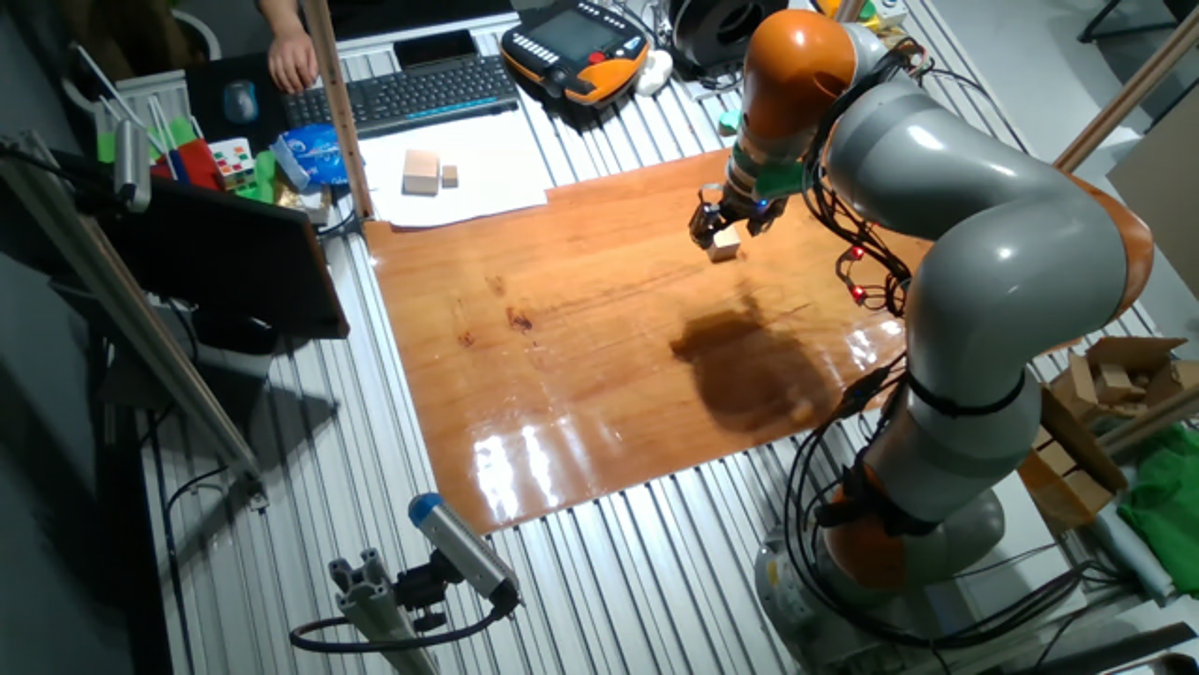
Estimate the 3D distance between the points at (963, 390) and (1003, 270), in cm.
12.6
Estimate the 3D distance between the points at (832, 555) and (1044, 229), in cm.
44.8
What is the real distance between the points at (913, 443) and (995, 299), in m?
0.235
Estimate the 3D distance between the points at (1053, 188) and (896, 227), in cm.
14.9
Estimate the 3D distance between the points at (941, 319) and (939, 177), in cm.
16.8
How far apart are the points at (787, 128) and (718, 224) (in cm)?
26.3
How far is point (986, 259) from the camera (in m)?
0.704
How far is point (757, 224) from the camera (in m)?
1.332
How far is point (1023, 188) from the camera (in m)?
0.778
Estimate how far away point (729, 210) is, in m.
1.242
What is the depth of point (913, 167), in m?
0.821
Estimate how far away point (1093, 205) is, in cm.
73.4
